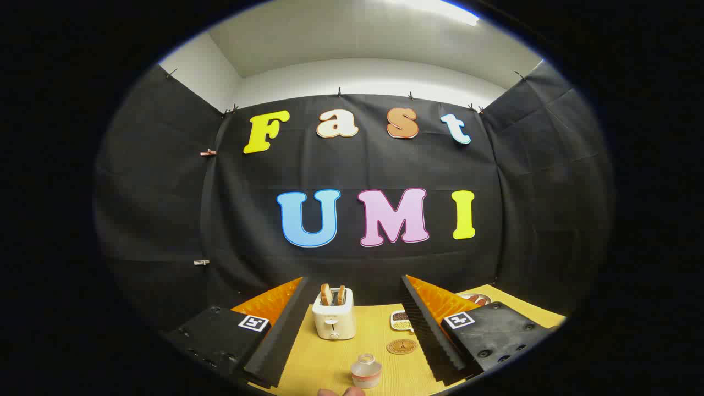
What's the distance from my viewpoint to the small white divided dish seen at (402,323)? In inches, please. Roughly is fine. Approx. 19in
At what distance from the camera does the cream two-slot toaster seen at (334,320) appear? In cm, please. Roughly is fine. Approx. 39cm
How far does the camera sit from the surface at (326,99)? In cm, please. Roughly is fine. Approx. 94cm
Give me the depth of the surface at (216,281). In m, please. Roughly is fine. Approx. 0.68m
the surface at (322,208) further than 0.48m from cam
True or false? True
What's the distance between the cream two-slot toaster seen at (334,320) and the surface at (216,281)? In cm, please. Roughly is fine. Approx. 79cm
